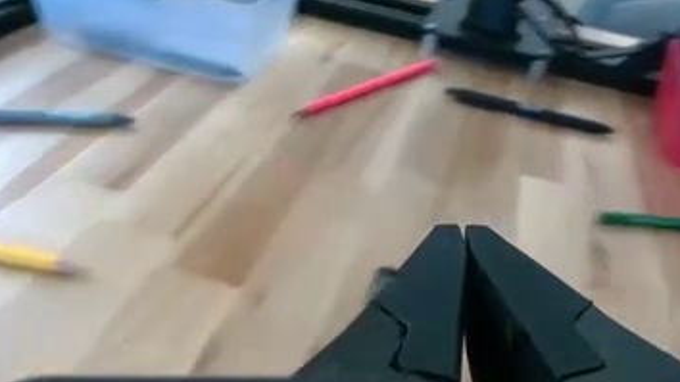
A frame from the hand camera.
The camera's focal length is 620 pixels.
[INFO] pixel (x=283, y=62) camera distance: 21 inches
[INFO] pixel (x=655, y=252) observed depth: 15 inches
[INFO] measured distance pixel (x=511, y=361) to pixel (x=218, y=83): 18 inches
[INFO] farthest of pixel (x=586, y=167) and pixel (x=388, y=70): Pixel (x=388, y=70)
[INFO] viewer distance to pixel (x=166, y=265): 13 inches
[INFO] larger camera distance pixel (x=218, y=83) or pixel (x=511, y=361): Pixel (x=218, y=83)
